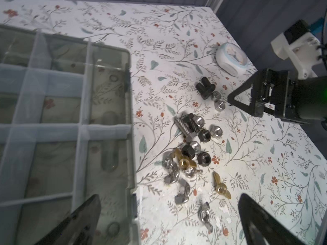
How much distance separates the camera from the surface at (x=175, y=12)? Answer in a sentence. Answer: The surface at (x=175, y=12) appears at a camera distance of 45.7 centimetres.
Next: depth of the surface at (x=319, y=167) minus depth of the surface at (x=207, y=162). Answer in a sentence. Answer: The surface at (x=319, y=167) is farther from the camera than the surface at (x=207, y=162) by 11.9 centimetres.
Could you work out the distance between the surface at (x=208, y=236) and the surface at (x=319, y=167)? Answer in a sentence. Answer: The surface at (x=319, y=167) lies at a distance from the surface at (x=208, y=236) of about 42.0 centimetres.
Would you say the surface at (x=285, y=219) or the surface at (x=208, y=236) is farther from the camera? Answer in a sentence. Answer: Ranking the surface at (x=285, y=219) and the surface at (x=208, y=236) by depth, the farther comes out as the surface at (x=285, y=219).
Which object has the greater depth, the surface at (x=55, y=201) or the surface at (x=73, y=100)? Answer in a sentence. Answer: Checking the surface at (x=55, y=201) against the surface at (x=73, y=100), the farther from the camera turns out to be the surface at (x=73, y=100).
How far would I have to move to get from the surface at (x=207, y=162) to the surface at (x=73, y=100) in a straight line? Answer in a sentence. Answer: The surface at (x=207, y=162) and the surface at (x=73, y=100) sit about 26.6 centimetres from each other.
